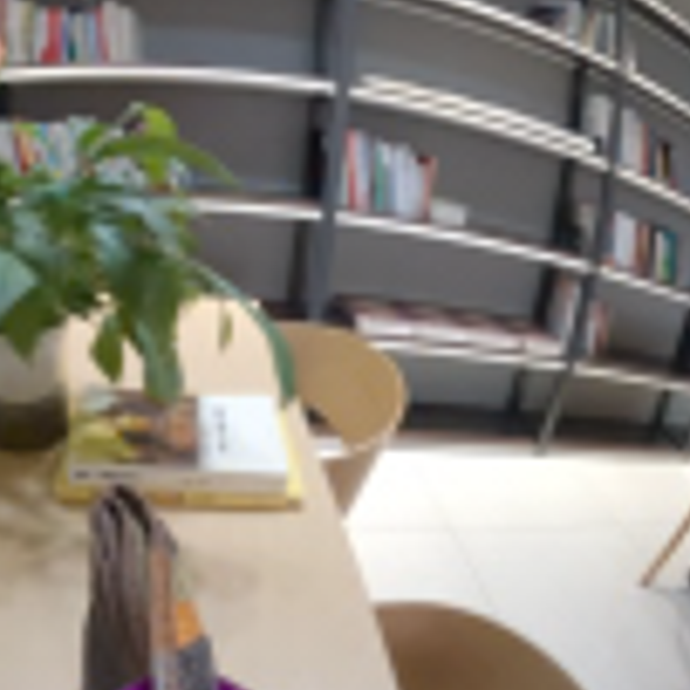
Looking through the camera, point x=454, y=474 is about 7.1ft away.
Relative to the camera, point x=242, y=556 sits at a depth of 1.6ft.
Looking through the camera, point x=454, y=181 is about 7.3ft away.
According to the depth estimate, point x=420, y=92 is 5.9ft from the camera.
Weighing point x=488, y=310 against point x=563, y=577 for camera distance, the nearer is point x=563, y=577.
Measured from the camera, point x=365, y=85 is 5.9ft away.
